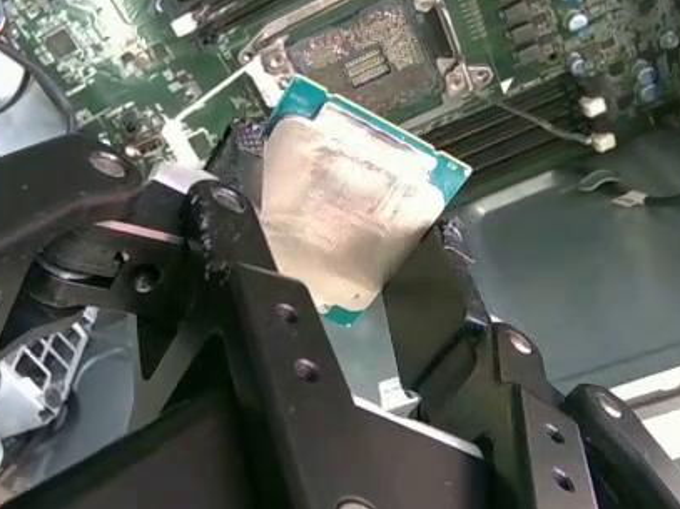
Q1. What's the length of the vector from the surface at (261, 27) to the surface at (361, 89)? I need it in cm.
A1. approx. 5.4cm

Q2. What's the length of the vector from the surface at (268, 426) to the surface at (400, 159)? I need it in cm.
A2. approx. 8.5cm

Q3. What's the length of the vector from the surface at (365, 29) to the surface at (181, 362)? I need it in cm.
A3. approx. 23.3cm

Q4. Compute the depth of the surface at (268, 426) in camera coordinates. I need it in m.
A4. approx. 0.069m

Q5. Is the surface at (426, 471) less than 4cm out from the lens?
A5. no

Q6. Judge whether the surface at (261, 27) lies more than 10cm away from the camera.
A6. yes

